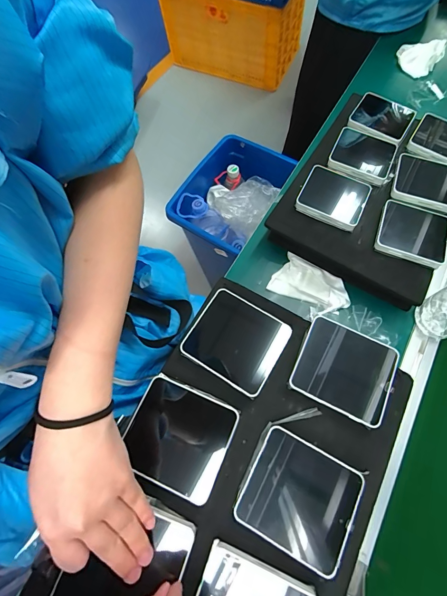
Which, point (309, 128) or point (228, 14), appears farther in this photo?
point (228, 14)

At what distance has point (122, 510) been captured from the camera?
0.283 metres

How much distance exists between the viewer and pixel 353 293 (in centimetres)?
51.1

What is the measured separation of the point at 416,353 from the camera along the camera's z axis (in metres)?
0.472

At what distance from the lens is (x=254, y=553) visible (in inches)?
12.25

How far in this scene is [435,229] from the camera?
1.428ft

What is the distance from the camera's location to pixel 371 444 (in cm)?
32.5

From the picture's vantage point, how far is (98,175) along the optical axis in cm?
24.6

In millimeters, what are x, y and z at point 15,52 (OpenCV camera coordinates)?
(-96, -115, 147)

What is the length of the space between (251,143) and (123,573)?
863 millimetres

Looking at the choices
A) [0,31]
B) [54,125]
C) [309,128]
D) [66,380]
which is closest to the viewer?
[0,31]

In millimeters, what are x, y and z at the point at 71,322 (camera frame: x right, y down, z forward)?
(-112, 16, 256)

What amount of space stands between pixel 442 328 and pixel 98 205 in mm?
484

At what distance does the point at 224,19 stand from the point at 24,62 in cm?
190.0

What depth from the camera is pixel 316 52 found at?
0.922 meters

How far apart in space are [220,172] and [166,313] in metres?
0.627

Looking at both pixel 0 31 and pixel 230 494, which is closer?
pixel 0 31

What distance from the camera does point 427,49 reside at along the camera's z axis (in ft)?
2.048

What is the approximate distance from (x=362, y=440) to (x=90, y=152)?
35.1 centimetres

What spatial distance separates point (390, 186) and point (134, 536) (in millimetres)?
545

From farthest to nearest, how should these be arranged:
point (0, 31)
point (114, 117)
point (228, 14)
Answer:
point (228, 14) > point (114, 117) > point (0, 31)

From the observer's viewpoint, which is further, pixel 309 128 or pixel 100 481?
pixel 309 128

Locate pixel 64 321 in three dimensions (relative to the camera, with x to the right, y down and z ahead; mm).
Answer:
(-117, 15, 256)
